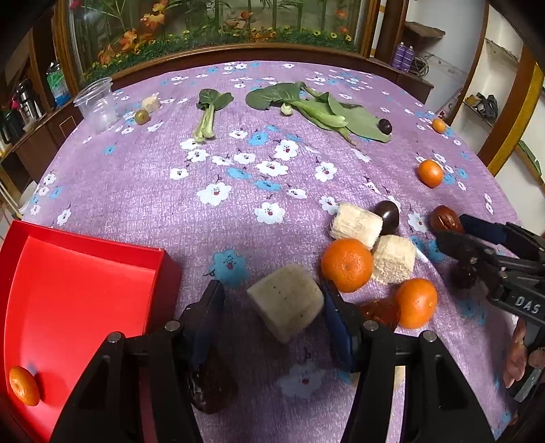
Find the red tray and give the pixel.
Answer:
(84,273)

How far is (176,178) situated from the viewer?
0.176m

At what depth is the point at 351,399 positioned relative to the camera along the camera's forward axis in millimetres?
89

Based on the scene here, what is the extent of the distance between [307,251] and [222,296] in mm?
65

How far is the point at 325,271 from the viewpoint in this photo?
0.120 metres

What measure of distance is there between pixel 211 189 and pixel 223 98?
0.197 metres

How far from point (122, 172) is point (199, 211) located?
121mm

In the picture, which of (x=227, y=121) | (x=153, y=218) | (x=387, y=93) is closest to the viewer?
(x=153, y=218)

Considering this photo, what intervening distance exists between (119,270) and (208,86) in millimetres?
358

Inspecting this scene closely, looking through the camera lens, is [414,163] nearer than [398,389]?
No

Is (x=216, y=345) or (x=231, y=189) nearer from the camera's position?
(x=216, y=345)

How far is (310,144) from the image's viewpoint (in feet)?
0.689

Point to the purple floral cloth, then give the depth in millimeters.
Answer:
(204, 177), 175 millimeters

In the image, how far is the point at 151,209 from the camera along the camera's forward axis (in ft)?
0.513

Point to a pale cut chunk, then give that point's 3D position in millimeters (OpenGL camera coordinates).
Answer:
[285,302], at (7, -35, -96)

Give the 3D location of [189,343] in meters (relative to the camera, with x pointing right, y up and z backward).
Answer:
(-0.031, -0.044, -0.067)

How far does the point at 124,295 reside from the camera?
11.3 centimetres

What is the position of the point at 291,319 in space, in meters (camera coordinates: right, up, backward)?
(0.009, -0.043, -0.093)

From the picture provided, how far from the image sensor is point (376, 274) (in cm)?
13.1

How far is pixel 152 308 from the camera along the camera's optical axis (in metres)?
0.086
